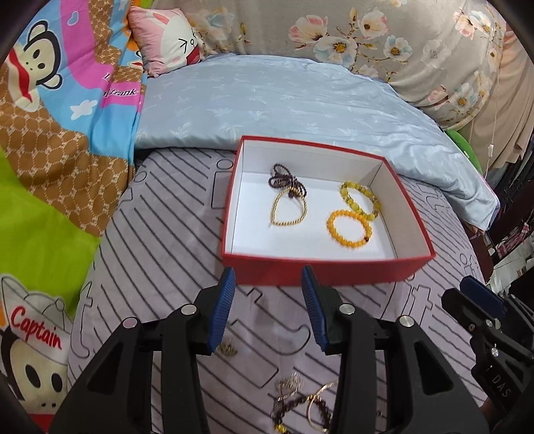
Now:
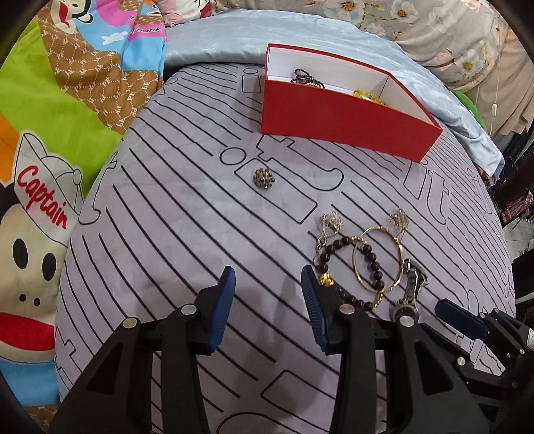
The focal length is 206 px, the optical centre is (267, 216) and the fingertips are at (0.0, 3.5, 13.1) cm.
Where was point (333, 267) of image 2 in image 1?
[287, 417]
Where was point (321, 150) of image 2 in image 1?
[290, 302]
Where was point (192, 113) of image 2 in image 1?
[156, 244]
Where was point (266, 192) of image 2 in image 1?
[230, 359]
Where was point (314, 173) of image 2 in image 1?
[279, 335]
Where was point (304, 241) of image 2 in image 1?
[263, 401]
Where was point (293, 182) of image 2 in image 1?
[257, 348]
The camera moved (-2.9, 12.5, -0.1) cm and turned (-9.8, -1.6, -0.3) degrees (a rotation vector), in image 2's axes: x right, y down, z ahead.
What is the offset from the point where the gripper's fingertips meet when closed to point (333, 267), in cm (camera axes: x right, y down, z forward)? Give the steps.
In image 1: (287, 417)
Lens distortion: too large to triangulate
Depth ≈ 15.1 cm
Right of the camera ≈ 5.1 cm
Down from the camera ≈ 3.9 cm
Offset = (right, down, depth) - fingertips = (5.1, 3.9, 15.1) - (0.0, 3.5, 13.1) = (5.1, 0.4, 2.0) cm
Would the fingertips close on that exact spot? no
